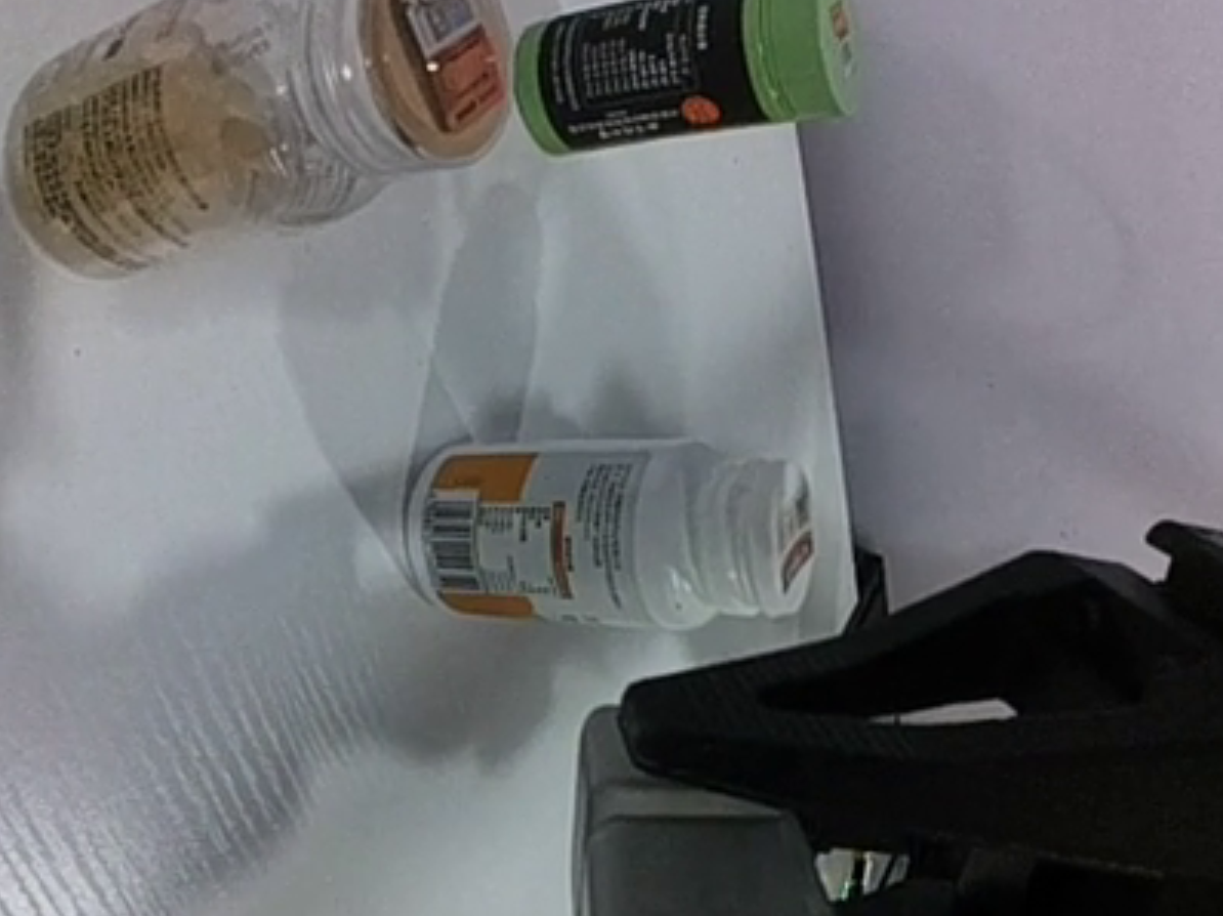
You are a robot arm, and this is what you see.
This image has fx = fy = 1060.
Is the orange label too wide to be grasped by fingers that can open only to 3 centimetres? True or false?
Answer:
True.
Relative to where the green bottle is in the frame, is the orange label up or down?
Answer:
Down.
